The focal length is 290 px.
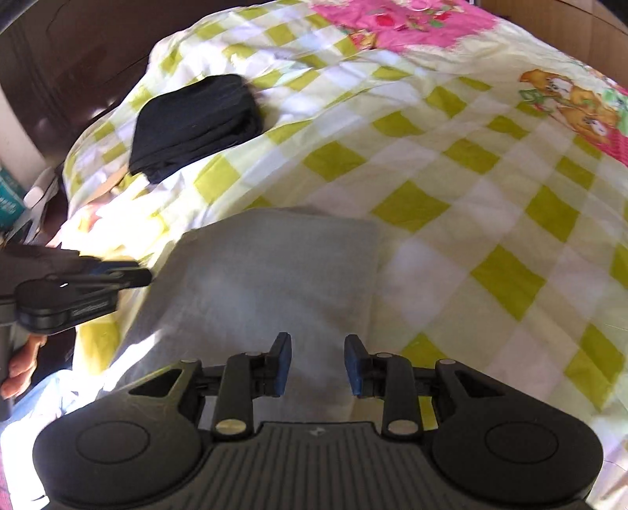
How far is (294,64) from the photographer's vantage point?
48.0 cm

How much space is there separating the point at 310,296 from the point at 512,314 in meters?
0.158

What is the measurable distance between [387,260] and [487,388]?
0.172 m

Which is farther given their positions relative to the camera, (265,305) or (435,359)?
(265,305)

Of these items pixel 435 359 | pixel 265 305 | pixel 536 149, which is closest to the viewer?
pixel 435 359

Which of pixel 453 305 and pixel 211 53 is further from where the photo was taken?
pixel 211 53

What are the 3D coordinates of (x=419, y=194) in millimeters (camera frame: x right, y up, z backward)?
(100, 77, -265)

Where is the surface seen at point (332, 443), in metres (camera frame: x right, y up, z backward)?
(0.003, -0.035, -0.052)

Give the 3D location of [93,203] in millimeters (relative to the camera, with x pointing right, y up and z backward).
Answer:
(-395, 125, -398)

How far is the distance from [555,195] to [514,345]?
0.189 metres

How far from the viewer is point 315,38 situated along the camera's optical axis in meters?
0.509

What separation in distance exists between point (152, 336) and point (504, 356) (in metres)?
0.269

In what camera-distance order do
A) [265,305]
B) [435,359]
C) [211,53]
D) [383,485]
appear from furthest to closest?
1. [211,53]
2. [265,305]
3. [435,359]
4. [383,485]

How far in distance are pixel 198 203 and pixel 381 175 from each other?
9.03 inches

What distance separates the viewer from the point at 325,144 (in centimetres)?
33.3

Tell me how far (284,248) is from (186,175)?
219mm

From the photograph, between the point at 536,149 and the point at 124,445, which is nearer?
the point at 124,445

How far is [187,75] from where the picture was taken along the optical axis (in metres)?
0.473

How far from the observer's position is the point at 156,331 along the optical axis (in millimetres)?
211

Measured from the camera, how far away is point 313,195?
294 mm

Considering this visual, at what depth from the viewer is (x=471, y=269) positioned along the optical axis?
21.2cm

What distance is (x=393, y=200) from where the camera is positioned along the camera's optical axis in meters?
0.268

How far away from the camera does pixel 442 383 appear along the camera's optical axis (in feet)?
0.250
